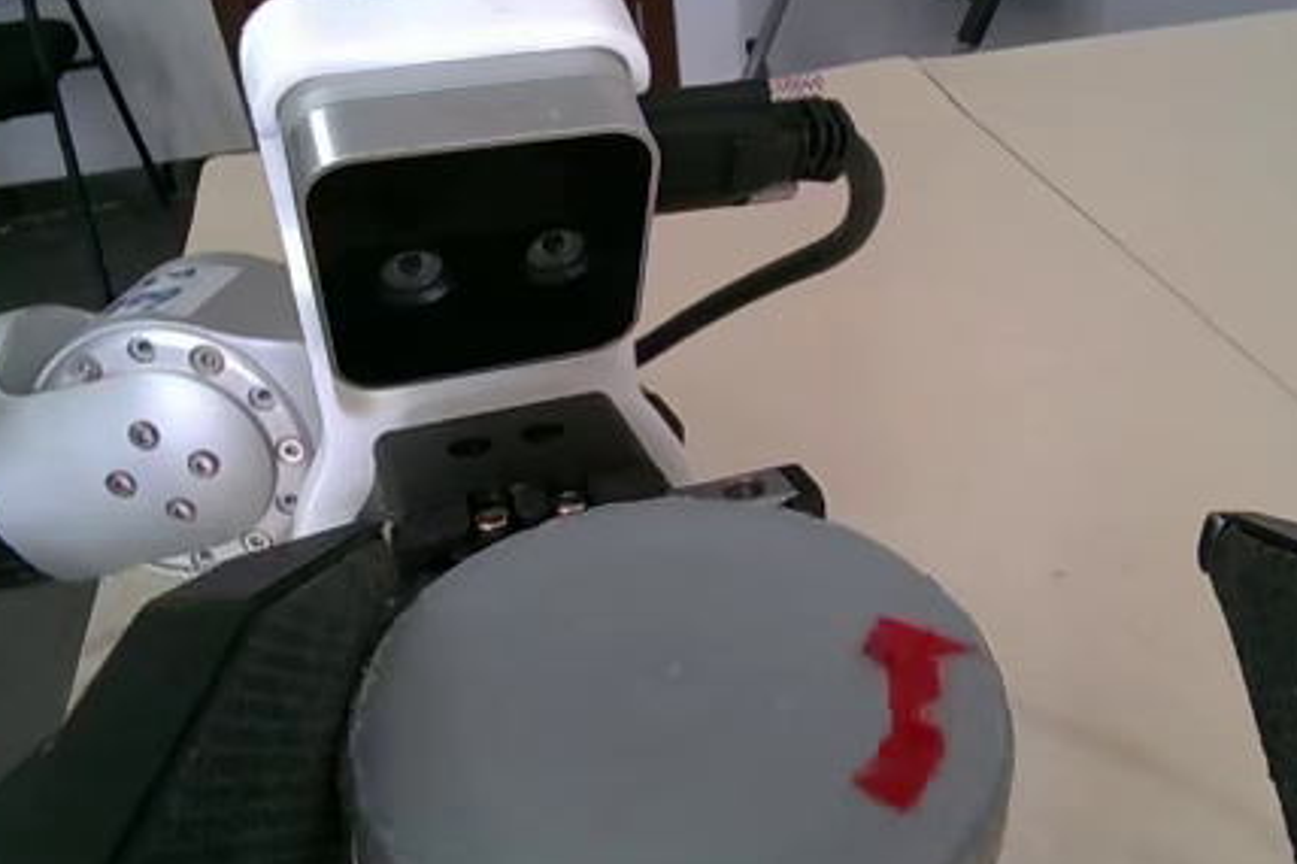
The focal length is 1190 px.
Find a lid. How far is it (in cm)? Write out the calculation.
Pixel: (677, 786)
Edge pixels: (356, 780), (1007, 780)
Size in the image = 1007 - 356 = 651 px
Real size ~ 4.3 cm
Depth = focal length * real size / size in the image = 1190 * 4.3 / 651 = 7.9 cm
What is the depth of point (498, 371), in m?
0.164
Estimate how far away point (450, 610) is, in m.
0.093
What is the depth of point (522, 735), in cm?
8.1
